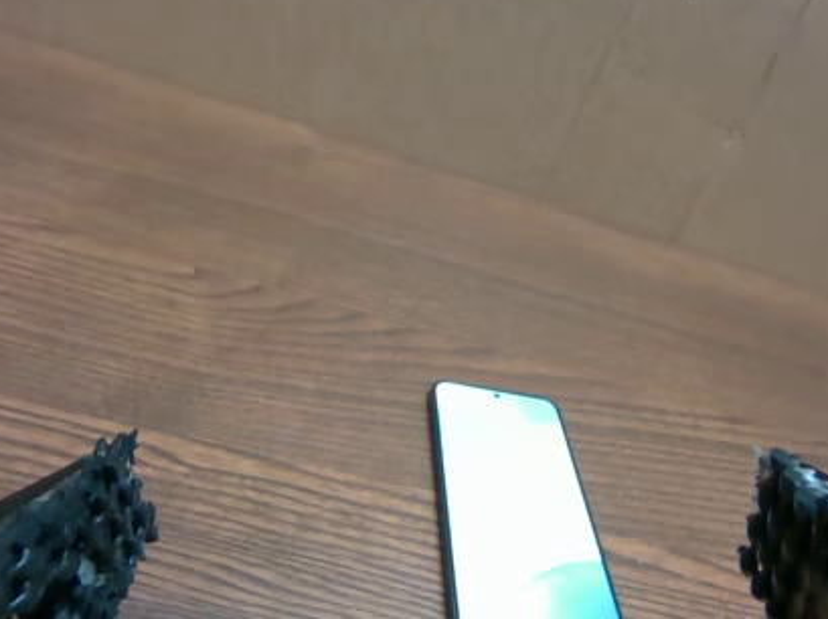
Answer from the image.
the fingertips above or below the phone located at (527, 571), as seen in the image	above
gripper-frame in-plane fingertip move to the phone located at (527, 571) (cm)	right: 3 / down: 17
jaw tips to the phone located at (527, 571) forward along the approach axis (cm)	12
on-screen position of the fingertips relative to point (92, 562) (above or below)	above
